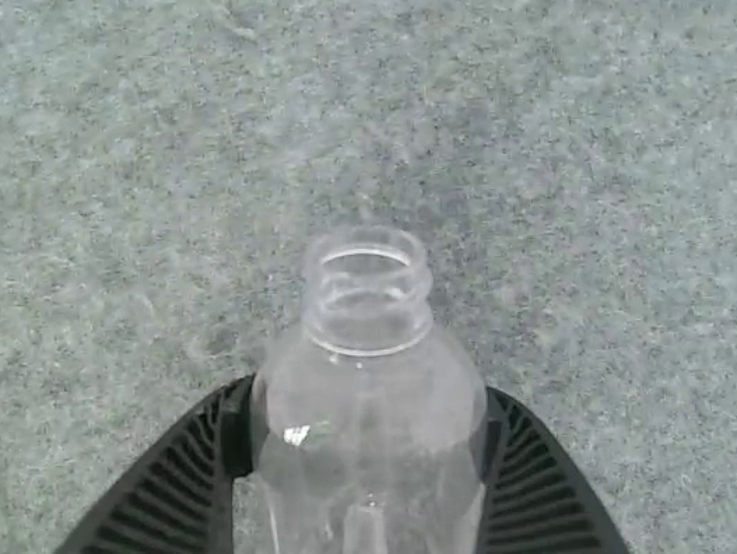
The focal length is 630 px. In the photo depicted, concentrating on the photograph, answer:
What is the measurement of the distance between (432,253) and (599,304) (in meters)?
0.07

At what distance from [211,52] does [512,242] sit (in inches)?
6.93

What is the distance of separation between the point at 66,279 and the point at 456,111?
0.19m

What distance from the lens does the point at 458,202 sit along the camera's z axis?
0.943 feet

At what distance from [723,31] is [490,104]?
4.87 inches

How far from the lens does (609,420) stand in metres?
0.25

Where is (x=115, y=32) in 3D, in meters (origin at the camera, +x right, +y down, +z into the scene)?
(-0.128, -0.124, 0.326)

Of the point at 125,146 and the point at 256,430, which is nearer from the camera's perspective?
the point at 256,430

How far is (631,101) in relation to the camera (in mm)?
304

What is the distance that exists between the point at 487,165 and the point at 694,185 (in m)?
0.09

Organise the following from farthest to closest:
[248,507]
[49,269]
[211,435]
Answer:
[49,269] > [248,507] > [211,435]

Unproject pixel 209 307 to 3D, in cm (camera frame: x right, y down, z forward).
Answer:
(-6.9, 1.3, 27.3)

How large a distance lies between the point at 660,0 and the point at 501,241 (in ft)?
0.52

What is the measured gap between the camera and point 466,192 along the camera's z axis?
289mm

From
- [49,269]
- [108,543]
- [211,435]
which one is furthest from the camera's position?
[49,269]

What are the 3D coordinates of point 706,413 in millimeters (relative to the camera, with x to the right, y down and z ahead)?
(137, 55, 254)

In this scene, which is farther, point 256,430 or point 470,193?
point 470,193

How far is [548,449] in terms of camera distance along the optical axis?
0.11m

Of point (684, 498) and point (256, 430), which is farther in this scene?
point (684, 498)

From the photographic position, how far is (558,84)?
0.31 metres

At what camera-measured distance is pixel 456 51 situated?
0.32 meters

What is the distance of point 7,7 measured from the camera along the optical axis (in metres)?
0.34

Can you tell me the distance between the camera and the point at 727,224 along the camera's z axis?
0.28 m
